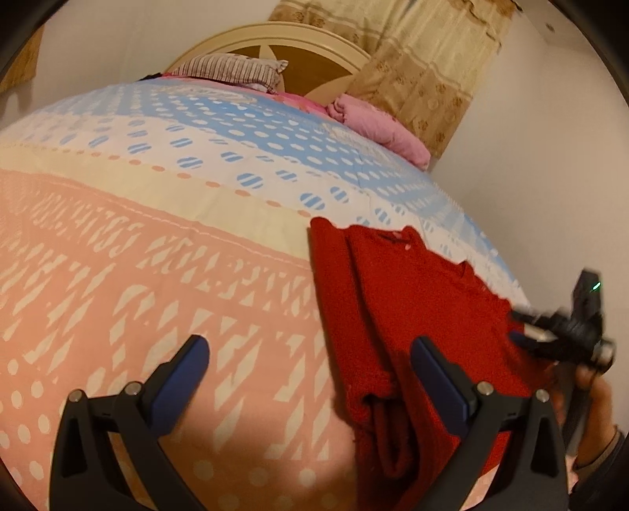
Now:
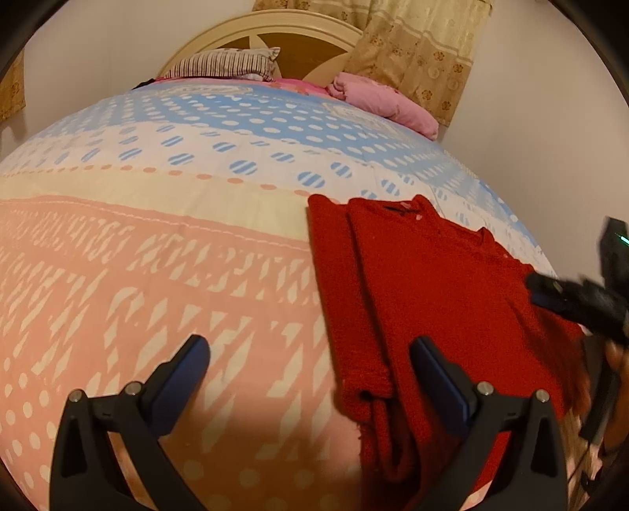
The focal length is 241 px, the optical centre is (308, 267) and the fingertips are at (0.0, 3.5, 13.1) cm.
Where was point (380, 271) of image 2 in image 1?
[377, 293]
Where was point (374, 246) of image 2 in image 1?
[371, 270]
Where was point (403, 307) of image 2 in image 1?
[398, 327]
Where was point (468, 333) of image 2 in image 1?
[453, 354]
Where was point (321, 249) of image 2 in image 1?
[323, 268]
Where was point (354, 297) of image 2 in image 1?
[354, 314]
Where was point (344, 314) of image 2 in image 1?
[345, 329]
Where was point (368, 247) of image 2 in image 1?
[367, 271]
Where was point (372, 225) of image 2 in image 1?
[369, 251]
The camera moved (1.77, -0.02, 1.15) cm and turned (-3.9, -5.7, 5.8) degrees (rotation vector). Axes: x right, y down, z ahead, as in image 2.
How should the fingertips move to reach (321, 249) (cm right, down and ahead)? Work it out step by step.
Match in image 1: (323, 268)
Lens distortion: small
Corrected for the turn = (323, 268) rotated by (3.9, 5.7, -5.8) degrees = (347, 249)
Disparity in x = 347 - 321 = 26 px
Pixels from centre = 347 - 308 = 39 px
Depth = (focal length * move right - pixels from centre * move ahead) / disparity = (241 * 1.77 - 39 * 1.15) / 26 = (426.57 - 44.85) / 26 = 381.72 / 26 = 14.7 cm
Right of the camera = (x - centre x) * depth / focal length = (321 - 308) * 14.7 / 241 = 0.8 cm
Down from the camera = (y - centre y) * depth / focal length = (249 - 267) * 14.7 / 241 = -1.1 cm
From the fingertips = (right, down, depth) - fingertips = (0.8, -1.1, 14.7) - (0.0, 3.5, 13.1) = (0.8, -4.6, 1.6) cm
Is that point where the fingertips would close? no
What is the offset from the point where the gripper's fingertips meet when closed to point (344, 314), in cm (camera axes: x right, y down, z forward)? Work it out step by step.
Match in image 1: (345, 329)
Lens distortion: small
Corrected for the turn = (345, 329) rotated by (3.9, 5.7, -5.8) degrees = (375, 308)
Disparity in x = 375 - 344 = 31 px
Pixels from centre = 375 - 308 = 67 px
Depth = (focal length * move right - pixels from centre * move ahead) / disparity = (241 * 1.77 - 67 * 1.15) / 31 = (426.57 - 77.05) / 31 = 349.52 / 31 = 11.3 cm
Right of the camera = (x - centre x) * depth / focal length = (344 - 308) * 11.3 / 241 = 1.7 cm
Down from the camera = (y - centre y) * depth / focal length = (314 - 267) * 11.3 / 241 = 2.2 cm
From the fingertips = (right, down, depth) - fingertips = (1.7, 2.2, 11.3) - (0.0, 3.5, 13.1) = (1.7, -1.3, -1.8) cm
Is that point where the fingertips would close? maybe
